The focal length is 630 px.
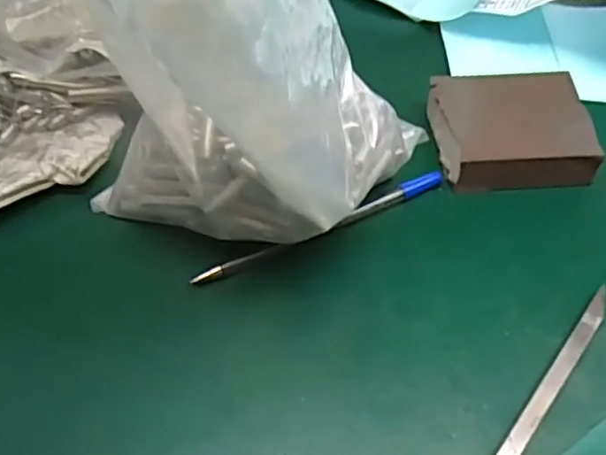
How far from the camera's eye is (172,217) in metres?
0.32

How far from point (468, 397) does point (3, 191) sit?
253mm

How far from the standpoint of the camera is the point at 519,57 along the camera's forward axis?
41.1cm

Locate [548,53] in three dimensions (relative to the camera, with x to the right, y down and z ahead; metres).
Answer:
(0.160, -0.114, 0.408)

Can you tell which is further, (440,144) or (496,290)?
(440,144)

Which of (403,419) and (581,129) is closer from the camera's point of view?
(403,419)

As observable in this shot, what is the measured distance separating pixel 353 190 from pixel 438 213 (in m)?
0.07

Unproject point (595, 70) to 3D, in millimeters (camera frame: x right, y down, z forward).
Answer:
(185, -99, 393)

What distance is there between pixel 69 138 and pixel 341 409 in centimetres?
21.8

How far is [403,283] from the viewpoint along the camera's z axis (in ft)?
1.01

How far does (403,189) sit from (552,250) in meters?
0.08

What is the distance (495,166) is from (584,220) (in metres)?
0.05

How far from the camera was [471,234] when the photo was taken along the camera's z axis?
32.2 centimetres

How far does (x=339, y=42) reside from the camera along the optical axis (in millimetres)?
272

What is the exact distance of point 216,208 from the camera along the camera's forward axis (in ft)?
0.94

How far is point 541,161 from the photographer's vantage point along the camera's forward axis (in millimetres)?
326

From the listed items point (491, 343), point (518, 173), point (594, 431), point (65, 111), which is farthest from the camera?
point (65, 111)

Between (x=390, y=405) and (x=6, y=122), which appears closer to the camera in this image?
(x=390, y=405)

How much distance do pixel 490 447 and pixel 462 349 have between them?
1.79 inches

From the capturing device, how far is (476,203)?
13.11 inches

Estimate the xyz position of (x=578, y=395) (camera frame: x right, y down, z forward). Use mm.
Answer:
(117, 72, 266)

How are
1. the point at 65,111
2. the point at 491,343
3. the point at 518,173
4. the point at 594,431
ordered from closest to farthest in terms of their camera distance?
the point at 594,431
the point at 491,343
the point at 518,173
the point at 65,111

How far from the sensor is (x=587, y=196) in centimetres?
33.9
